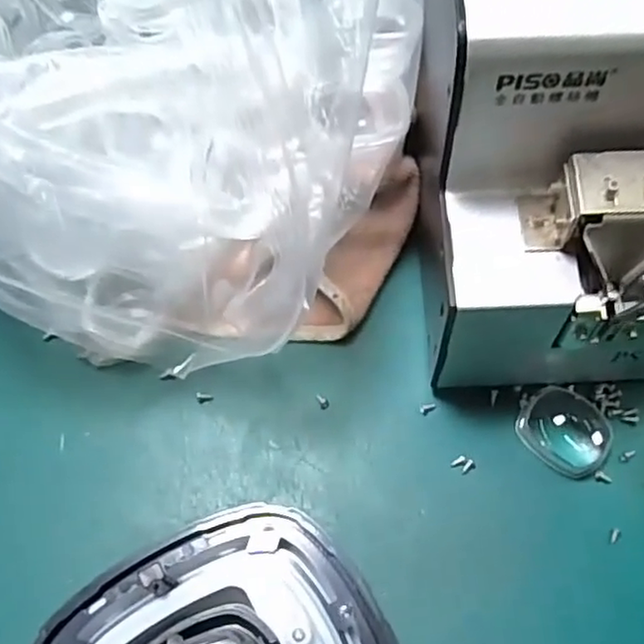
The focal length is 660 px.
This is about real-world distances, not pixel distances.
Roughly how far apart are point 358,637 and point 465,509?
0.08 m

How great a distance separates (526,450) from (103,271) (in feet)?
0.68

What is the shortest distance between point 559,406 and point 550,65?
14.7 cm

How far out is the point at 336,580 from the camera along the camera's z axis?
26.5 cm

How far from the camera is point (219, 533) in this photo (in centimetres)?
27.6

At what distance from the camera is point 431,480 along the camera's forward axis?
0.30 meters

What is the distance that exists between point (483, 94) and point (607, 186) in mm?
54

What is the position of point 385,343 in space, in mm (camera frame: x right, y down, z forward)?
(33, 14, 332)

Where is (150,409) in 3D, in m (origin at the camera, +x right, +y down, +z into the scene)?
(-0.082, 0.046, 0.323)

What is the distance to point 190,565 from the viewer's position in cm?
26.7

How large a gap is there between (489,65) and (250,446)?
18.5 cm

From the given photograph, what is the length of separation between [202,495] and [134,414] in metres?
0.06

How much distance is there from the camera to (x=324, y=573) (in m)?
0.27

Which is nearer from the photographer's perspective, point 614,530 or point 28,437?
point 614,530

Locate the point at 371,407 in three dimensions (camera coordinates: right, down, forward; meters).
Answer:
(0.025, 0.044, 0.314)

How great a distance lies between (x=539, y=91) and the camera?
0.23 metres

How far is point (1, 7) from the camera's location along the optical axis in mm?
359

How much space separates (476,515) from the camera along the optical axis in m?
0.29

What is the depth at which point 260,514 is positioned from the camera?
282mm

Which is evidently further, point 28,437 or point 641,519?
point 28,437
